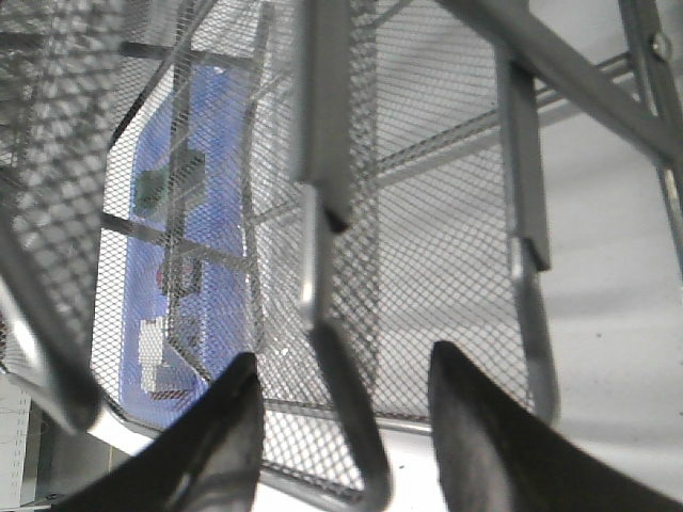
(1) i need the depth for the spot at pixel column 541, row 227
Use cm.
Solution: 12.6
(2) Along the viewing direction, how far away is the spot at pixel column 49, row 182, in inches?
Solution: 3.8
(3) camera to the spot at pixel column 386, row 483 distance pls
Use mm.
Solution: 104
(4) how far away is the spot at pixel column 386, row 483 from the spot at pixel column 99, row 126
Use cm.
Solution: 9.3
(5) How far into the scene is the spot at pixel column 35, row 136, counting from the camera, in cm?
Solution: 10.2
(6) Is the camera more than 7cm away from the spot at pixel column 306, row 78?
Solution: Yes.
